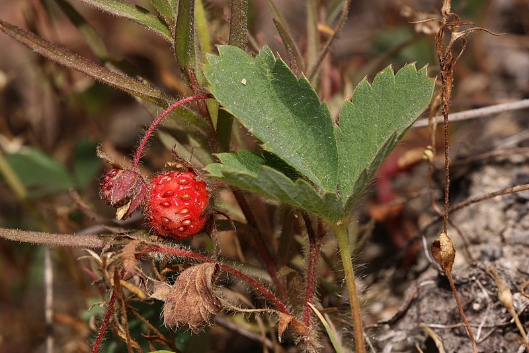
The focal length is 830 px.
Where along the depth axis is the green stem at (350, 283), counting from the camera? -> 15 centimeters
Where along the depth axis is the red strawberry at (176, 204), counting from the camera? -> 15 centimeters
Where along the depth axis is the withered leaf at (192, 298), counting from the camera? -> 14 centimeters
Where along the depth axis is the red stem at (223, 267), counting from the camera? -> 15 centimeters
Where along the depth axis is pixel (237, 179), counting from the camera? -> 14 centimeters
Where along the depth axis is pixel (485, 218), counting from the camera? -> 19 centimeters
